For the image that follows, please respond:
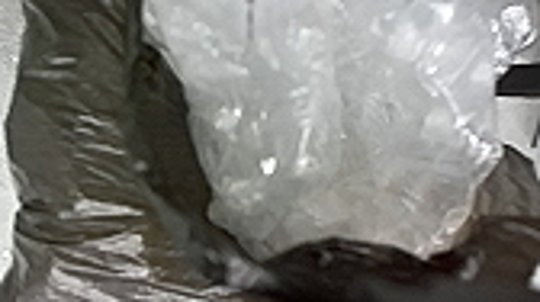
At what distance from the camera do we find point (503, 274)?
0.401ft

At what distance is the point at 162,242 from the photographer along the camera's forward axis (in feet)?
0.454

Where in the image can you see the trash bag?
(75,162)

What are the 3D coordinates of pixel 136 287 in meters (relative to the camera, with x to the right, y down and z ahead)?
(-0.061, 0.062, 0.133)

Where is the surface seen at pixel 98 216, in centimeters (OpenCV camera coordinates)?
(-8.0, 3.0, 13.5)

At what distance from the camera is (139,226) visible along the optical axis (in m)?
0.138

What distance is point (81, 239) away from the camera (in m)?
0.134

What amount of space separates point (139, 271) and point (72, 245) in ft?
0.107

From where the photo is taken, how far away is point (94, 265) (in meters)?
0.132

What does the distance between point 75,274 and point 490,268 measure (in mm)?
181

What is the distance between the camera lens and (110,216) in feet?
0.447

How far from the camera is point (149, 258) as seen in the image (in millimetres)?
136

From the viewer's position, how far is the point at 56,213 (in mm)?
134

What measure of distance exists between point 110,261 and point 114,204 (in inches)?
1.02
